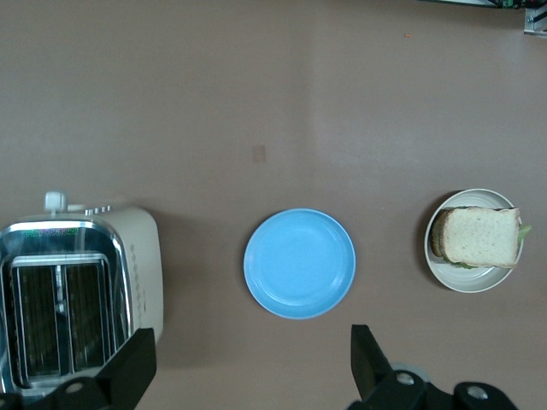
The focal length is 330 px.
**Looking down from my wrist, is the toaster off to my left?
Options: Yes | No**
Yes

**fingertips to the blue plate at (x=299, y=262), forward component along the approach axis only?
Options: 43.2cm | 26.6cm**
43.2cm

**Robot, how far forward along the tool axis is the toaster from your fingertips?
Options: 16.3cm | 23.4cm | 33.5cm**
23.4cm

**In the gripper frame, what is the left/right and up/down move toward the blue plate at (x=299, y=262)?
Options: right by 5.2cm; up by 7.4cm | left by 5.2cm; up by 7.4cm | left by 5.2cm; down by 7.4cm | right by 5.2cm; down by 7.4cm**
right by 5.2cm; down by 7.4cm

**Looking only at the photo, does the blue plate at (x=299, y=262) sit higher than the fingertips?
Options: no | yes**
yes

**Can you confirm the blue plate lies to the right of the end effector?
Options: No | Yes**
Yes

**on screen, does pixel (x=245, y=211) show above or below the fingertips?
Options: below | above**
above

